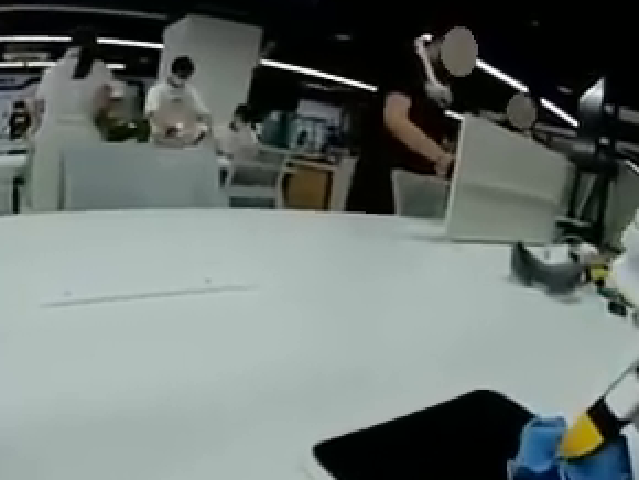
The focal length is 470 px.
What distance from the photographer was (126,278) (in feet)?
2.10

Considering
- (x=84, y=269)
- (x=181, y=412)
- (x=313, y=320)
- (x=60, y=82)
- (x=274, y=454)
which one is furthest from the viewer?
(x=60, y=82)

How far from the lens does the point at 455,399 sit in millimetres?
422

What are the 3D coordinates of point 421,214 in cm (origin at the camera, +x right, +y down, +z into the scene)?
(42.4, -11.5, 192.7)

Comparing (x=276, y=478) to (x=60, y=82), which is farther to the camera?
(x=60, y=82)

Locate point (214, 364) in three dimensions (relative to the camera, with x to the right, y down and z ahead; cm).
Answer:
(-10.0, 11.8, 43.0)

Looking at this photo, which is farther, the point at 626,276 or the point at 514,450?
the point at 514,450

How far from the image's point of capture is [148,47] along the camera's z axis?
17.771ft

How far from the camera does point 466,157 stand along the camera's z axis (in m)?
1.32

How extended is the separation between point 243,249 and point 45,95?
1.99 m

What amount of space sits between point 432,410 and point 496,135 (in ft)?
3.96

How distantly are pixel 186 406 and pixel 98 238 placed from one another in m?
0.63

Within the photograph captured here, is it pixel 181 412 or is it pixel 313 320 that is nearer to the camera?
pixel 181 412

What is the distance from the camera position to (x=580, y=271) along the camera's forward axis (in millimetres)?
1026

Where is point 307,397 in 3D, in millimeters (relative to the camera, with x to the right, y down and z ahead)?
(-10, 138, 395)

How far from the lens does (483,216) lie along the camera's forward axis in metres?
1.45

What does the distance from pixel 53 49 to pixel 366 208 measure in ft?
15.80

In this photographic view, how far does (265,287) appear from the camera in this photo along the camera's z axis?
2.255 feet

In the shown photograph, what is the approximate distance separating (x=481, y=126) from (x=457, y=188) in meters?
0.21

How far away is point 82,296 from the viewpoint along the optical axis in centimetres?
55.4

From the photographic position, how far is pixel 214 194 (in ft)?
4.69

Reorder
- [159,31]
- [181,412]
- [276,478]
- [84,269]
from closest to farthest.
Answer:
1. [276,478]
2. [181,412]
3. [84,269]
4. [159,31]

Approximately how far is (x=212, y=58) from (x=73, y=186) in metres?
4.77
